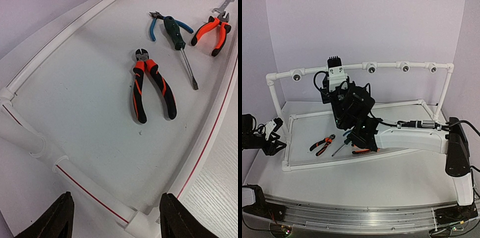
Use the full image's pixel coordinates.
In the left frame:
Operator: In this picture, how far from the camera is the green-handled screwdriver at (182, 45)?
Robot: Roughly 12.2 in.
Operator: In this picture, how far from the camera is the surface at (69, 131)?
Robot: Roughly 11.0 in.
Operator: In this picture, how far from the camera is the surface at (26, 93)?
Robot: Roughly 13.0 in.
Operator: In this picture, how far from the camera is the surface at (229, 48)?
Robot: Roughly 12.1 in.
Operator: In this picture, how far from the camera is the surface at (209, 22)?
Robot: Roughly 13.0 in.
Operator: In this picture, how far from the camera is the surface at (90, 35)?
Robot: Roughly 14.9 in.
